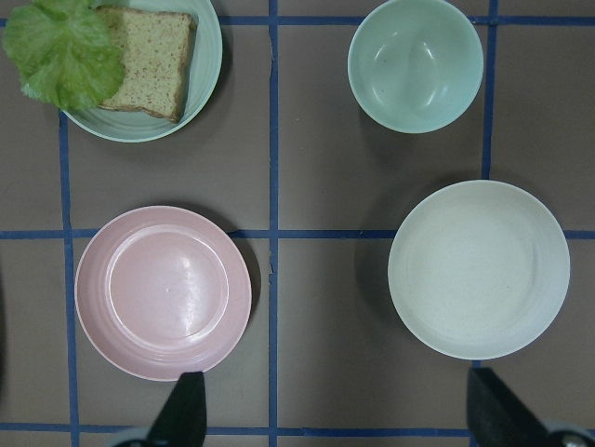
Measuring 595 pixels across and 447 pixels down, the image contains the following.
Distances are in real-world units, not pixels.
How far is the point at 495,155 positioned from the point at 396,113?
12.5 centimetres

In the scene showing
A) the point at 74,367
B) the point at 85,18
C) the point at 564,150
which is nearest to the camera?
the point at 85,18

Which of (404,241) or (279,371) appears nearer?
(404,241)

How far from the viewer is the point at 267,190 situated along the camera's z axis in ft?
1.656

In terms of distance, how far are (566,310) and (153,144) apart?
0.521m

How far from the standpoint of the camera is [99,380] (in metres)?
0.527

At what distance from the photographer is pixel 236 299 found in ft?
1.676

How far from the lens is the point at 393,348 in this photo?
516 millimetres

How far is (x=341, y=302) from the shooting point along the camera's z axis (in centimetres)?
51.3

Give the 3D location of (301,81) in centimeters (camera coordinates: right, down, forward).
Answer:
(0.2, -16.4, 49.3)

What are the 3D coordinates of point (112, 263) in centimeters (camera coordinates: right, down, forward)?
(-22.3, 4.5, 51.1)

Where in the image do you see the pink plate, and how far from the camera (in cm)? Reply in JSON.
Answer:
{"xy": [163, 292], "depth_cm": 51.5}

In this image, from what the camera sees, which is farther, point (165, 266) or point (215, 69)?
point (165, 266)

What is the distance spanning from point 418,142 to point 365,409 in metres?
0.324

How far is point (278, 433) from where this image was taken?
0.528 metres

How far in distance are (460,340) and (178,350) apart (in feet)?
1.094

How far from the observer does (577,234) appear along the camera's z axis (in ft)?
1.634

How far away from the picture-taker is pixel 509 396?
12.5cm
